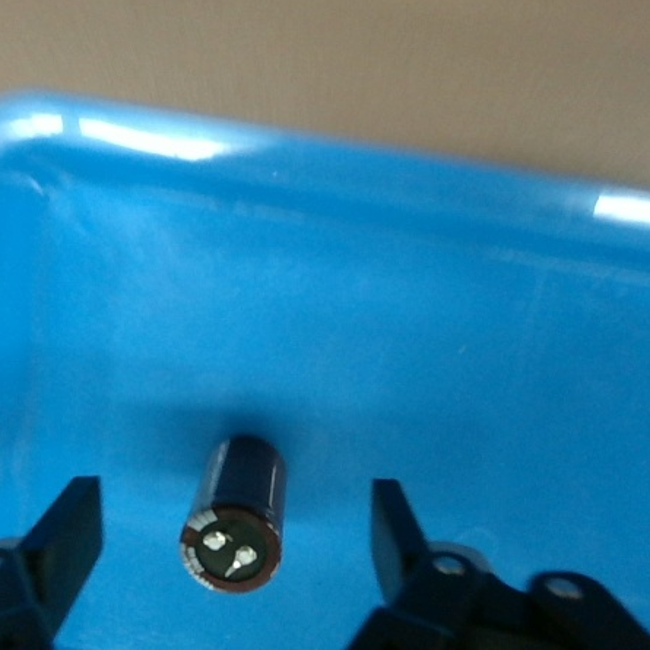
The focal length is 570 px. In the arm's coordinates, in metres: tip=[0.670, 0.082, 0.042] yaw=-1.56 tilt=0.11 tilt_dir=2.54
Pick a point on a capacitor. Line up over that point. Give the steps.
Capacitor: pixel (231, 533)
Where the gripper would land: (234, 519)
Gap right in the image ≈ -0.001 m
Gap up in the image ≈ -0.002 m
Image right, in the arm's axes = (cos(yaw), sin(yaw)) = (cos(-1.56), sin(-1.56)) = (0.011, -1.000)
Image up, in the arm's axes = (-sin(yaw), cos(yaw)) = (1.000, 0.011)
Move = gap right · image right + gap up · image up = -0.001 · (0.011, -1.000) + (-0.002) · (1.000, 0.011) = (-0.002, 0.001) m
Goal = tip + move = (0.670, 0.082) + (-0.002, 0.001) = (0.668, 0.083) m
Length of the move = √((-0.002)² + 0.001²) = 0.002 m
Lined up to begin with (within 0.02 m)? 0.002 < 0.02, so yes
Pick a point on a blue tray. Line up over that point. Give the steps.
Blue tray: pixel (154, 285)
Where the gripper would land: (234, 519)
Gap right in the image ≈ -0.031 m
Gap up in the image ≈ 0.063 m
Image right, in the arm's axes = (cos(yaw), sin(yaw)) = (cos(-1.56), sin(-1.56)) = (0.011, -1.000)
Image up, in the arm's axes = (-sin(yaw), cos(yaw)) = (1.000, 0.011)
Move = gap right · image right + gap up · image up = -0.031 · (0.011, -1.000) + 0.063 · (1.000, 0.011) = (0.063, 0.032) m
Goal = tip + move = (0.670, 0.082) + (0.063, 0.032) = (0.733, 0.114) m
Length of the move = √(0.063² + 0.032²) = 0.071 m
Lined up to begin with (within 0.02 m)? 0.071 ≥ 0.02, so no
